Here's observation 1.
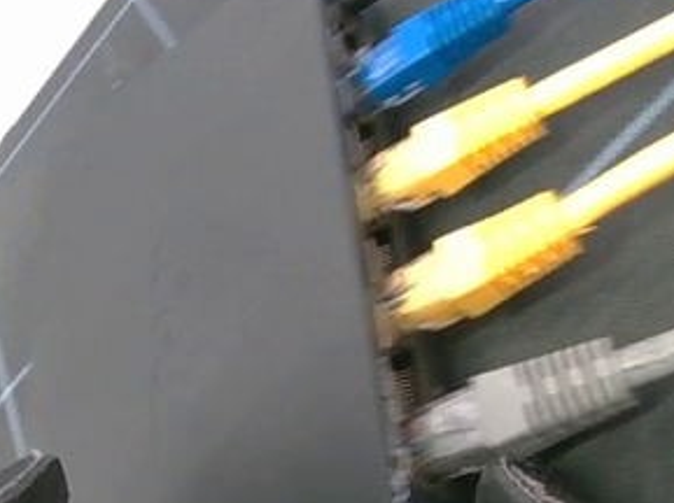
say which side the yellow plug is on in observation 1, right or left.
Right

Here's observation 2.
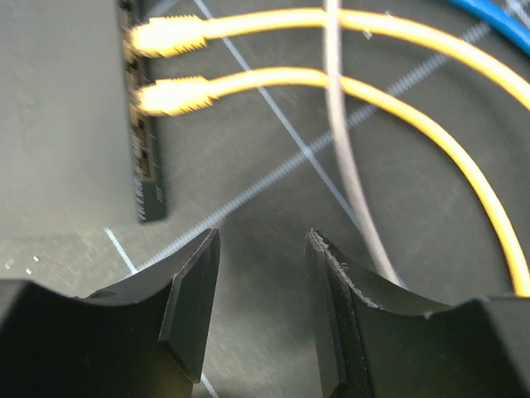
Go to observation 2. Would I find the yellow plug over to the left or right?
Left

